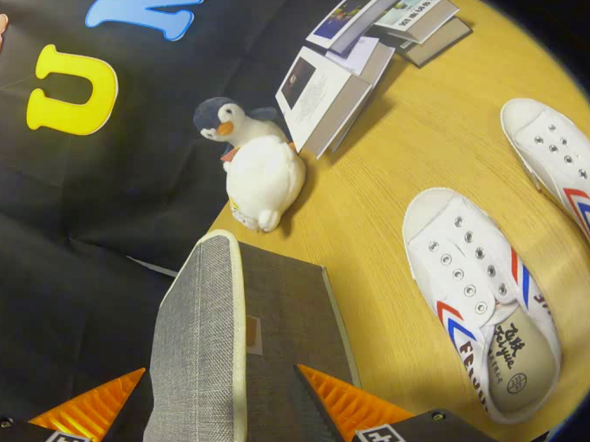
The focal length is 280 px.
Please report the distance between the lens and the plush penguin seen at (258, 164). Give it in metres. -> ~0.481m
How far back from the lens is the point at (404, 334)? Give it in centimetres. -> ~26.1cm
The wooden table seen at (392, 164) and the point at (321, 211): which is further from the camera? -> The point at (321, 211)
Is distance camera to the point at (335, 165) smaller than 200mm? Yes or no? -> No
